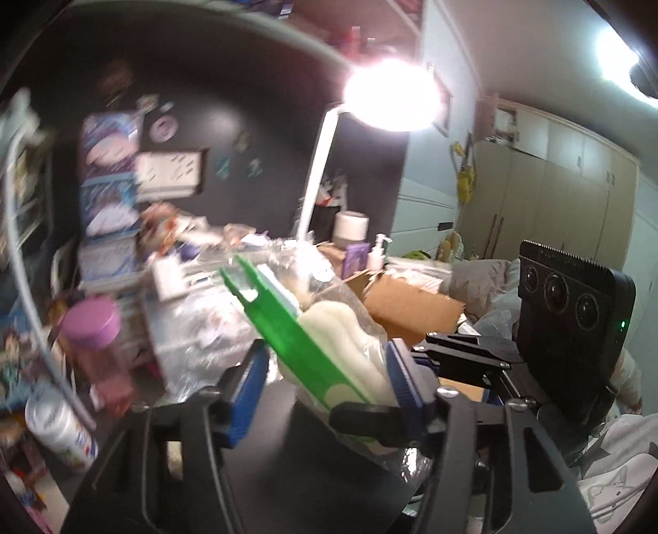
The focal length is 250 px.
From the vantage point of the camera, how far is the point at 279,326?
0.111 m

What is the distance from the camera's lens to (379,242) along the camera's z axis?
65.7 centimetres

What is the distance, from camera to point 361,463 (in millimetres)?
253

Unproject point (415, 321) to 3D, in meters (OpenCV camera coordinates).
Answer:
(0.129, 0.065, 0.352)

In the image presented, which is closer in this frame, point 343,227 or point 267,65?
point 267,65

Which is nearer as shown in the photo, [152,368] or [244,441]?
[244,441]

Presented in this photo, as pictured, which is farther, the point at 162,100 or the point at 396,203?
the point at 396,203

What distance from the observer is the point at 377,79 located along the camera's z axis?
31.2 cm

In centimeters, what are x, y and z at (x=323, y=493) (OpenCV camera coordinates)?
(-0.5, 24.7, 20.8)

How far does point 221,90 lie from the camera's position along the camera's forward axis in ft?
1.268

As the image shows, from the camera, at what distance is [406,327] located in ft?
1.162

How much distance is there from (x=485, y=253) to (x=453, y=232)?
944 millimetres

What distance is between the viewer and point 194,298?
0.343 meters

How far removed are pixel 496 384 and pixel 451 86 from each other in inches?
79.52

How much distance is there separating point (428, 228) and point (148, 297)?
4.358 ft

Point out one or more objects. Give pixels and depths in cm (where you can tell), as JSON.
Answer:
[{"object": "bright desk lamp", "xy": [387, 95], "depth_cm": 34.4}, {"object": "purple lid", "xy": [91, 321]}, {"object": "packet", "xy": [329, 325]}, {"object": "white tub", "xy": [62, 427]}, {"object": "box", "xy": [411, 304], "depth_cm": 36.3}]

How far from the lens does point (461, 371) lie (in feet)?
0.456

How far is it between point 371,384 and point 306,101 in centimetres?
68.8
